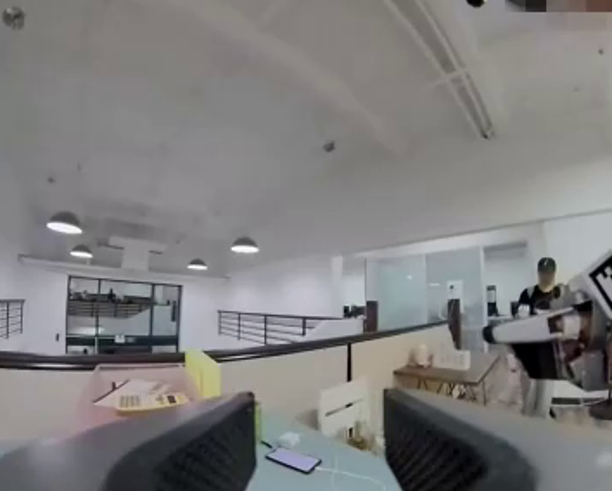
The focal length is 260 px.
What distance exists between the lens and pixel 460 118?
304.6cm

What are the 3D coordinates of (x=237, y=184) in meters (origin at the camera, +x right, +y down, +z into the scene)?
(-1.311, -1.189, 4.909)

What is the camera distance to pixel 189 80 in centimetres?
261.8

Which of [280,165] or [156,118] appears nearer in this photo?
[156,118]

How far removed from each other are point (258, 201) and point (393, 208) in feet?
9.702

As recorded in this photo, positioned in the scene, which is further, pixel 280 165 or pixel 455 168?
pixel 280 165

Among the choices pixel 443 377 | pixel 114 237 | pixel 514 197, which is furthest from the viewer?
pixel 114 237

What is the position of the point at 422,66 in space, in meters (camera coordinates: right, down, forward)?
(1.226, -1.954, 2.384)

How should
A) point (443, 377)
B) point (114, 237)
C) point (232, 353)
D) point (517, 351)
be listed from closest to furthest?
point (517, 351)
point (232, 353)
point (443, 377)
point (114, 237)

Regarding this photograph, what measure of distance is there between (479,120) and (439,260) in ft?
9.799

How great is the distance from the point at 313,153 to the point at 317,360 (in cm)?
350.3

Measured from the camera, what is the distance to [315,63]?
248.6cm

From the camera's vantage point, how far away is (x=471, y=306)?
4.387m

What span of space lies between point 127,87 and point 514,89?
4.422m

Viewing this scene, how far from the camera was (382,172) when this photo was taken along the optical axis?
4.117m

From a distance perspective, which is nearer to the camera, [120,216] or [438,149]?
[438,149]

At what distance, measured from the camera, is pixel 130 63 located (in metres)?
2.238

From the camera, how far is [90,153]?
3481 mm

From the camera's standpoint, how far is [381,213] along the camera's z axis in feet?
13.365

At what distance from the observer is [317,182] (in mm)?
4982

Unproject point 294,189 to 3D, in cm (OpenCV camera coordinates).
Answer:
(-22.7, -113.1, 518.6)

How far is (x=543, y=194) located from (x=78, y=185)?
7638 millimetres

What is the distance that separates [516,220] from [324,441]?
332.6 cm
